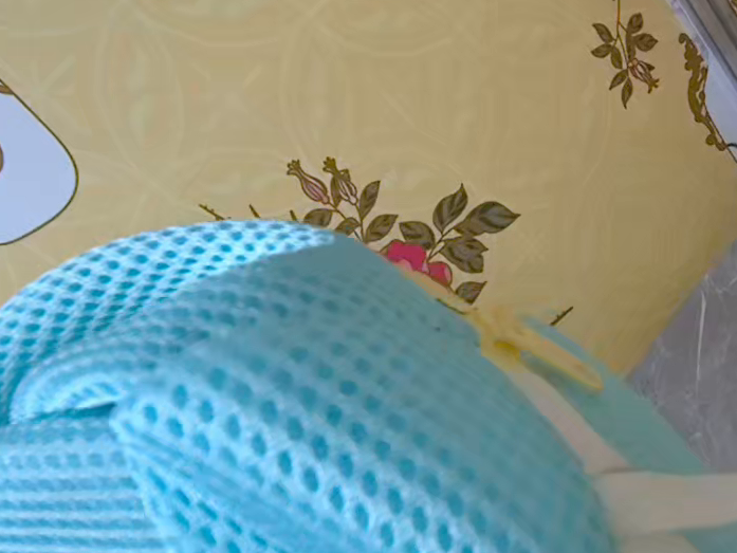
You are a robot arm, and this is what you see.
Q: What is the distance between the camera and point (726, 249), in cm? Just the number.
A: 71.8
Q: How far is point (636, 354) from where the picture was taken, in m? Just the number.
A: 0.791
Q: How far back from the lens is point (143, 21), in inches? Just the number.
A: 26.3
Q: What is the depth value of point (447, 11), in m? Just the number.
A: 0.701
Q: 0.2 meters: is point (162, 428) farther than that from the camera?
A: no
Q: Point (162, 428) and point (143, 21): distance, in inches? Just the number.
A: 24.6
